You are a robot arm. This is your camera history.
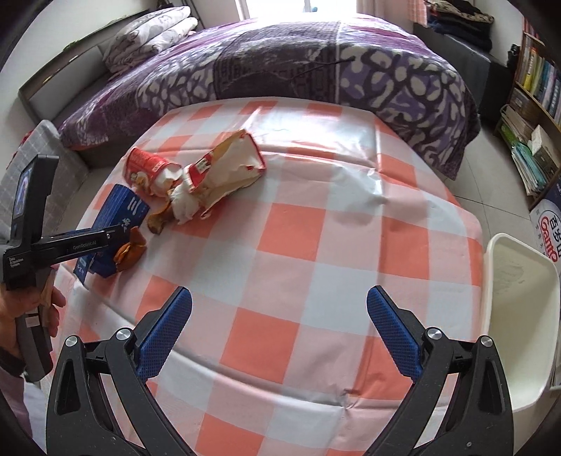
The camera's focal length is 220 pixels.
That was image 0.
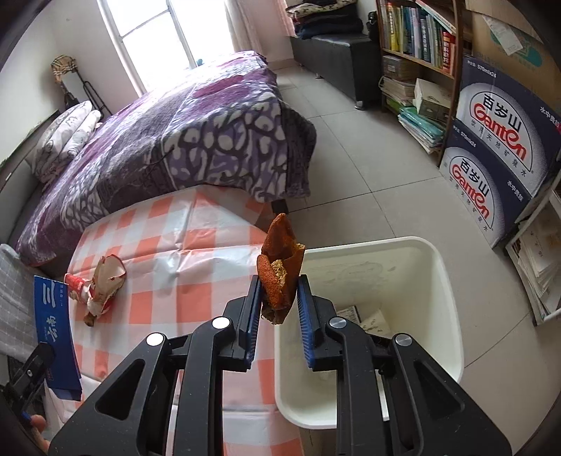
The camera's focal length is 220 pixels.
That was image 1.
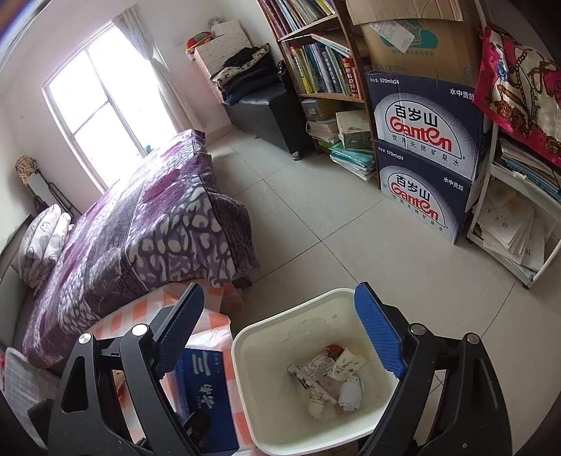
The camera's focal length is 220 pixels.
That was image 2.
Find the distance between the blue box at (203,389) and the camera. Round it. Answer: 5 inches
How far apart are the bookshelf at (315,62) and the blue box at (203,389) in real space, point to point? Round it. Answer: 41 inches
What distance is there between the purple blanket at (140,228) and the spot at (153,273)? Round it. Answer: 6 inches
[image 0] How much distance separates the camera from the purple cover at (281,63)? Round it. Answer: 13 inches
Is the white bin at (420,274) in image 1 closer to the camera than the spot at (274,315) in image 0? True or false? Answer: false
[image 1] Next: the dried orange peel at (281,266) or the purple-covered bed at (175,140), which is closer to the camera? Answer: the dried orange peel
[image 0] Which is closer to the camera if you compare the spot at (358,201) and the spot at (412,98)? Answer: the spot at (358,201)
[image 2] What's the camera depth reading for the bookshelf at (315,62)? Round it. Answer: 28 inches
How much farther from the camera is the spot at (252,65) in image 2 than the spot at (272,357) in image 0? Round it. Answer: 45 inches
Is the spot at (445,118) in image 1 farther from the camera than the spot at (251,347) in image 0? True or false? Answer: true
